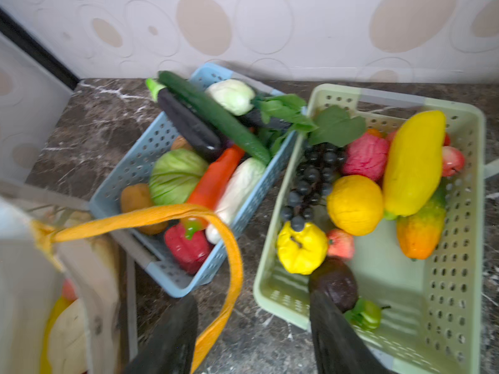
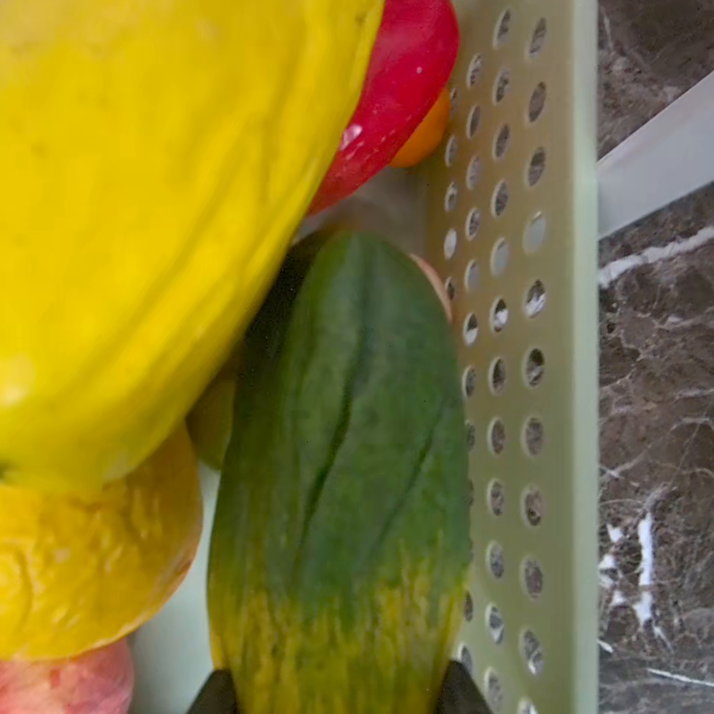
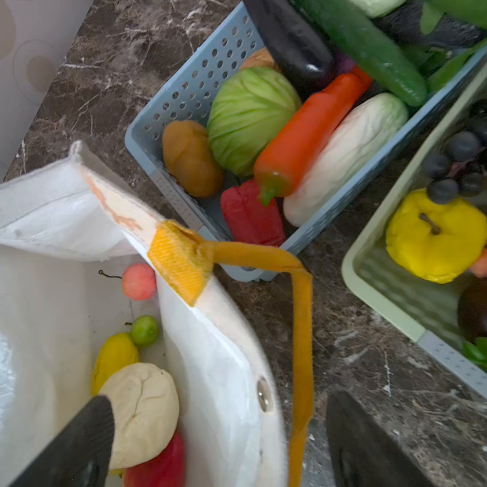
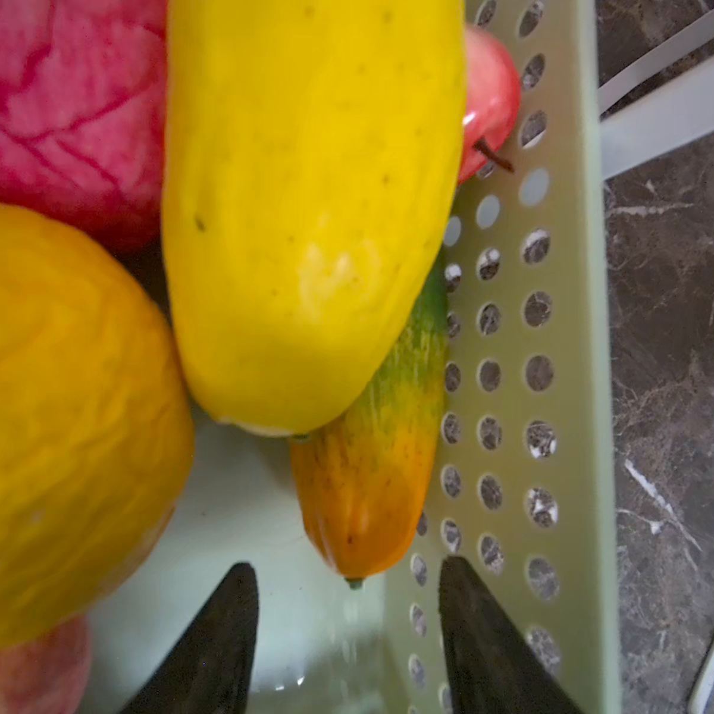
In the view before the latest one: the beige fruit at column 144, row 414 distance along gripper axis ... 98mm.
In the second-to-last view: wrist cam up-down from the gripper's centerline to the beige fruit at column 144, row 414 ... 145mm down.
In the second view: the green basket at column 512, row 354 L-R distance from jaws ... 44mm right.
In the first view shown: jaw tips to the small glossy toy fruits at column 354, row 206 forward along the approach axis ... 155mm.
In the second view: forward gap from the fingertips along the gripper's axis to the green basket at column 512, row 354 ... 52mm.
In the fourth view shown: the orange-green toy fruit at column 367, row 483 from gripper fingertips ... 22mm.
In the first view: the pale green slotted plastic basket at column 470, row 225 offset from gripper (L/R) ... 236mm right.
